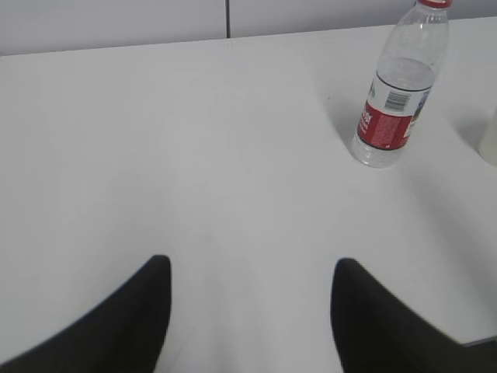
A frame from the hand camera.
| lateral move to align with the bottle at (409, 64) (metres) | right 0.135 |
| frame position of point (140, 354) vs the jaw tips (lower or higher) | lower |
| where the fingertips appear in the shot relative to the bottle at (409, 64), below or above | below |
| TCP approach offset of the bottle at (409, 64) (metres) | 0.249 |
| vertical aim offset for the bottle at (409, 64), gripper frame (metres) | up 0.046 |
